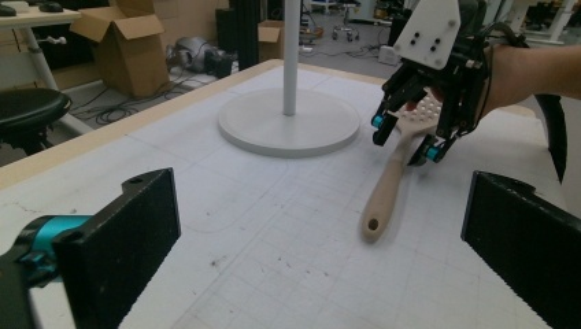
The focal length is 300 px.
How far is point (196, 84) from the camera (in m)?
2.365
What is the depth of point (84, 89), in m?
2.234
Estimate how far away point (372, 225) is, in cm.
26.6
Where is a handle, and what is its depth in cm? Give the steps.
Location: (376, 217)
Edge pixels: (371, 195), (394, 204)
Size in the image = sqrt((394 - 371)**2 + (204 - 195)**2) = 25 px
Physical size ~ 2.3 cm
Depth = focal length * physical size / size in the image = 300 * 2.3 / 25 = 27.6 cm
